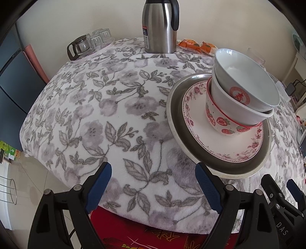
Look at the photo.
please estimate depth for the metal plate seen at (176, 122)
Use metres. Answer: 0.180 m.
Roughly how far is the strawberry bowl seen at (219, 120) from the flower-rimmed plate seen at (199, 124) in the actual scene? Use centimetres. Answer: 5.0 cm.
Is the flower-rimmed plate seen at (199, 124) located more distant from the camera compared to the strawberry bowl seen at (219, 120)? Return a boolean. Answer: True
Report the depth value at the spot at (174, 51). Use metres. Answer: 0.382 m.
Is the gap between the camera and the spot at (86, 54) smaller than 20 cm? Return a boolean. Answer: False
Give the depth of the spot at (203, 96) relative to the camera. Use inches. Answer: 9.0 in.
